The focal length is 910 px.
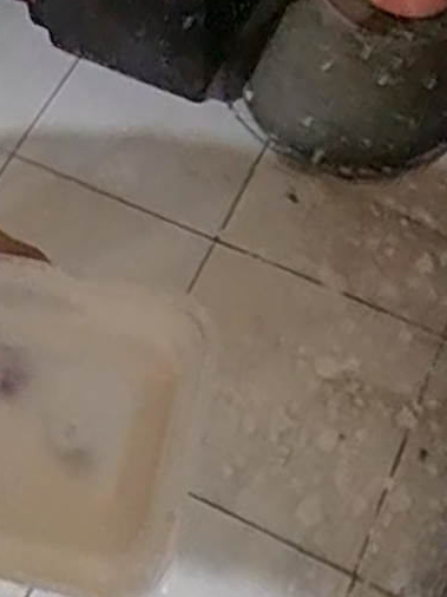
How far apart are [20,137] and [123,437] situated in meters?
0.883

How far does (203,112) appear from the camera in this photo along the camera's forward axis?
1.185m

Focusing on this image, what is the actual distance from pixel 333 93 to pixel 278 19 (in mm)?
110

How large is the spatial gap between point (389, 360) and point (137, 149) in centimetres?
42.0

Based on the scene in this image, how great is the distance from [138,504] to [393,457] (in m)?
0.696

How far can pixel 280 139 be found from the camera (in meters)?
1.156

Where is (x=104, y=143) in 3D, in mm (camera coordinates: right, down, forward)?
(-158, -206, 1185)

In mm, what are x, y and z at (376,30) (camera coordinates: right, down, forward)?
(168, -295, 989)

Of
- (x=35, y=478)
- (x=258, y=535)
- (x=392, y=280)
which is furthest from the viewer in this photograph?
(x=392, y=280)

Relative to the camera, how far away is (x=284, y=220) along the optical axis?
1132 mm

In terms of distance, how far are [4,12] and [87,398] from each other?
92.5 cm

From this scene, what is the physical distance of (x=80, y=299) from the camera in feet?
1.176

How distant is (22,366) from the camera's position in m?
0.386

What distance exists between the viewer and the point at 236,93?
3.803 ft

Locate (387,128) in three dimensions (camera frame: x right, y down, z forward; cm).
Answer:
(19.6, -20.5, 109.0)

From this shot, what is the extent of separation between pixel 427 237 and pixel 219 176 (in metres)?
0.270

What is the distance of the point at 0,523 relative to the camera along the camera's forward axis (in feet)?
1.196

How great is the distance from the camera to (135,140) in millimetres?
1183

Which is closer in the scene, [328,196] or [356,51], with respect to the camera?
[356,51]

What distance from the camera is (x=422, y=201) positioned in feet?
3.727

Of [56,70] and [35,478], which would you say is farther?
[56,70]

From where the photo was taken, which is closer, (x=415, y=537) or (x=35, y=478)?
(x=35, y=478)

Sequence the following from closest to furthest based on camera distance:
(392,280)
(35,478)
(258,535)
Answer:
(35,478) → (258,535) → (392,280)
